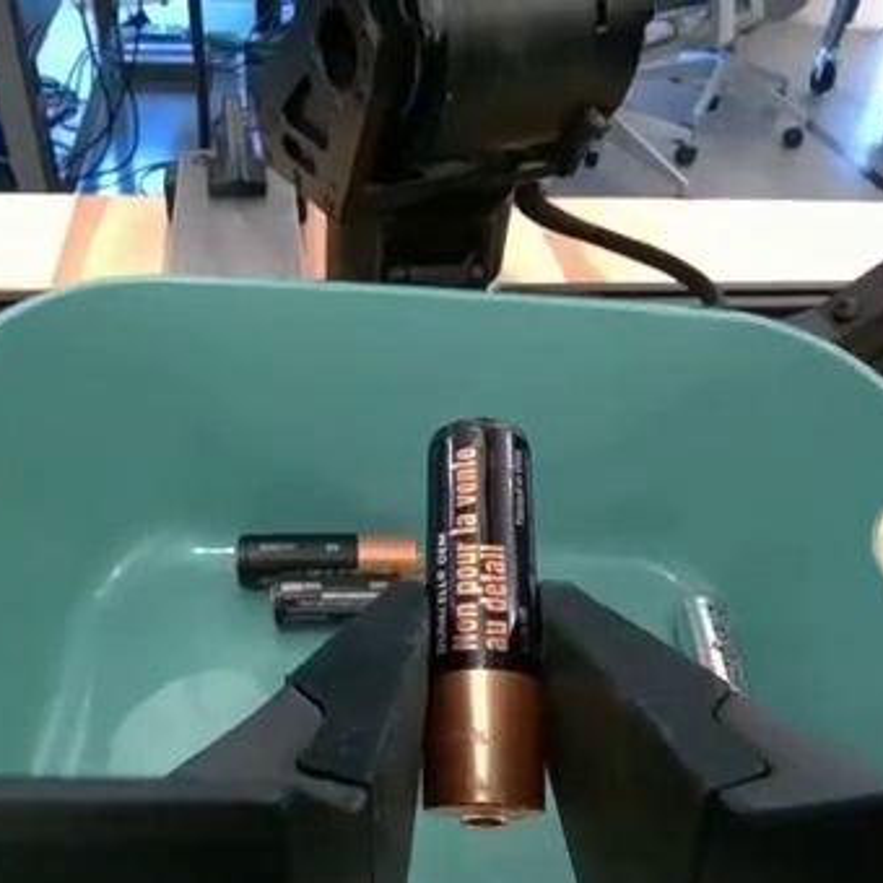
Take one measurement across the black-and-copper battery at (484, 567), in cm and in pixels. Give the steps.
Physical size ≈ 4.7 cm
Opposite edges: (484, 422), (484, 827)
Size in pixels = 827 - 422 = 405 px
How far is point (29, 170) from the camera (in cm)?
153.5
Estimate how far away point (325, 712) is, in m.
0.069
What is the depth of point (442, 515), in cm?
10.2
